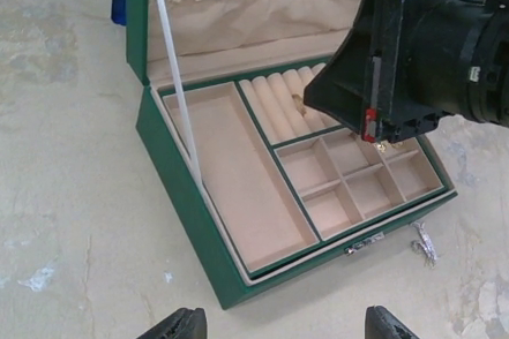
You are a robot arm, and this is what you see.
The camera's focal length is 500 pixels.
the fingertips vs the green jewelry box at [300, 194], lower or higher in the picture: lower
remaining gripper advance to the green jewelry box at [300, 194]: 0.205 m
